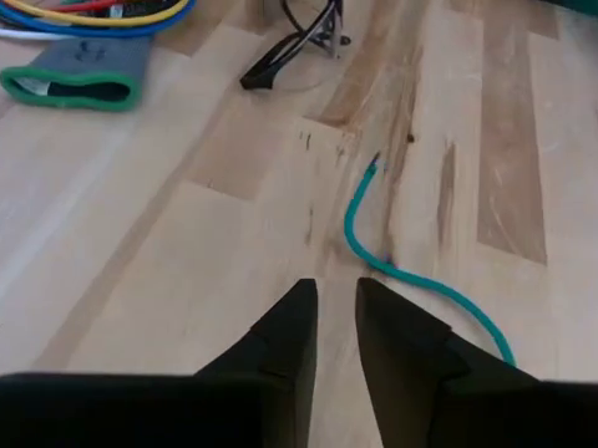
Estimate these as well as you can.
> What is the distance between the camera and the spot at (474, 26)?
Roughly 39.3 centimetres
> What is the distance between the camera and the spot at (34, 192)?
Roughly 21.2 centimetres
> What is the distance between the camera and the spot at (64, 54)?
Roughly 25.4 centimetres
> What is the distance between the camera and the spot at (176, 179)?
Roughly 23.2 centimetres
